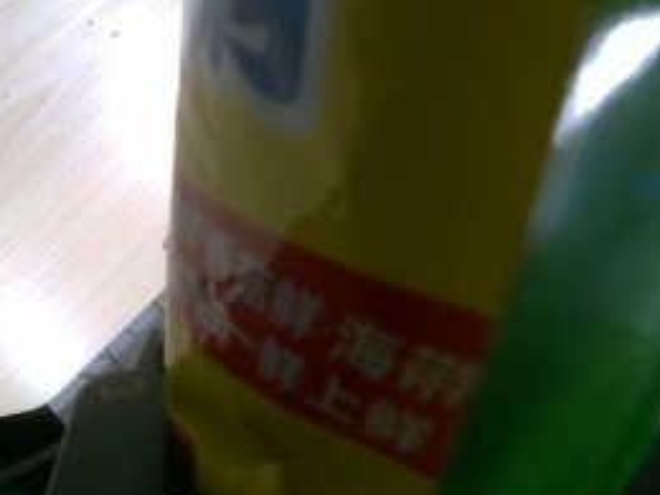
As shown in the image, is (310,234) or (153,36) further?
(153,36)

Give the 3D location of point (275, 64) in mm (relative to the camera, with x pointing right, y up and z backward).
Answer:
(-5, 17, -52)

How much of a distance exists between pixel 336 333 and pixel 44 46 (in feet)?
0.75

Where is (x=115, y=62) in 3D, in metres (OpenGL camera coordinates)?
(-0.107, 0.092, -0.267)

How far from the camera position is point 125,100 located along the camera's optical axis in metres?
0.30

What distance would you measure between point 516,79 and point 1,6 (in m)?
0.22

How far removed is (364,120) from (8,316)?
40.4cm

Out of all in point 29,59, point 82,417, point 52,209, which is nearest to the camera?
point 82,417

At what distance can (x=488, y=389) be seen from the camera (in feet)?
0.18

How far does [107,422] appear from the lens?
7.0 cm

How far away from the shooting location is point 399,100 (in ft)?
0.16

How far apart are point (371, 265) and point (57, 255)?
0.37 metres

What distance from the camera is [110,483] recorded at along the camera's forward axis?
61mm

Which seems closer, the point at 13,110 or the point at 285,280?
the point at 285,280

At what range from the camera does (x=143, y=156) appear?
354mm

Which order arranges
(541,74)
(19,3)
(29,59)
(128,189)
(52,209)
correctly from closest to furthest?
1. (541,74)
2. (19,3)
3. (29,59)
4. (52,209)
5. (128,189)

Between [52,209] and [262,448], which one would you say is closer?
[262,448]

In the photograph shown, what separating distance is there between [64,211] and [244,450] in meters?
0.32

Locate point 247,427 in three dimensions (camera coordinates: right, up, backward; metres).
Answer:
(-0.009, -0.021, -0.062)

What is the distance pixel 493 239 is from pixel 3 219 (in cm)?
31.1

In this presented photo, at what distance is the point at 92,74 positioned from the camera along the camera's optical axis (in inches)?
10.27

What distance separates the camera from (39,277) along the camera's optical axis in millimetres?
366

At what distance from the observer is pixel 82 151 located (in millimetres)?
300
